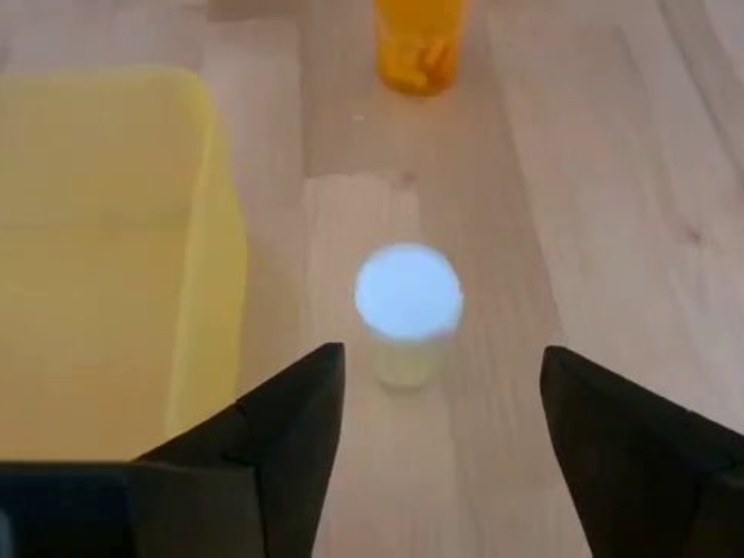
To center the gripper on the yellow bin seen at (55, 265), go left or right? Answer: Left
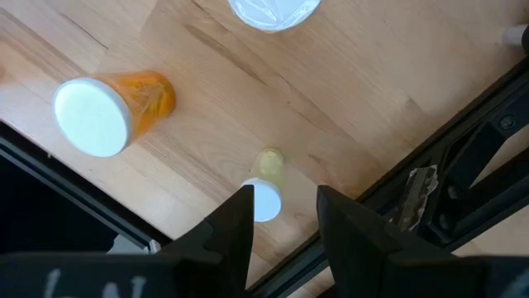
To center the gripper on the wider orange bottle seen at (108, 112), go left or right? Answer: Left
